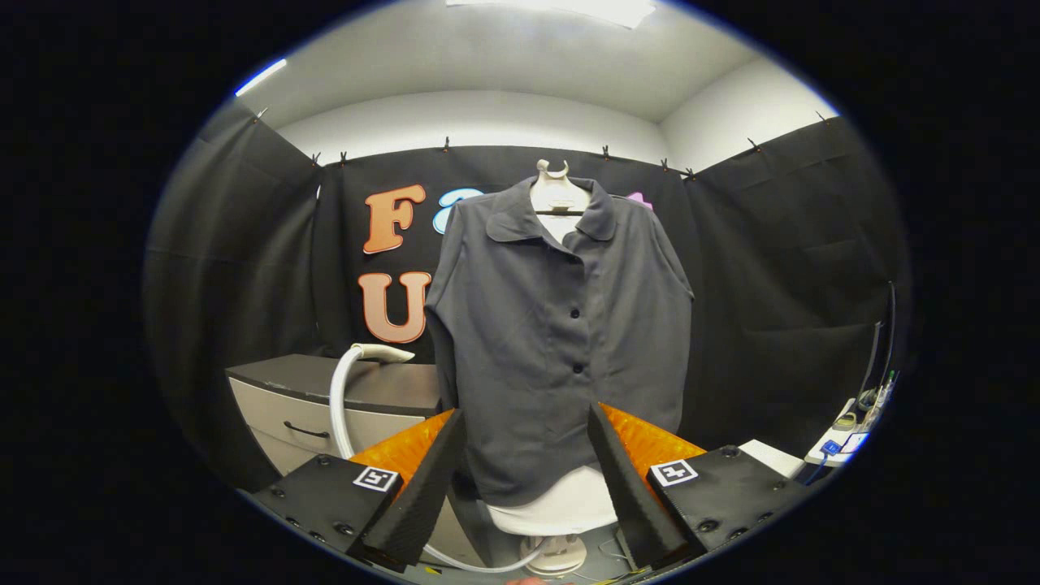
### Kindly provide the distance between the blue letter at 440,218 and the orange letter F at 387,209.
Straight line: 255mm.

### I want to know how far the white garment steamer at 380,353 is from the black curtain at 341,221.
Roughly 837mm.

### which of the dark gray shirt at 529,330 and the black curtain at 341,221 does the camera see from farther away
The farther one is the black curtain.

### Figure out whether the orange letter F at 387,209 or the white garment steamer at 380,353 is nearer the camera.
It's the white garment steamer.

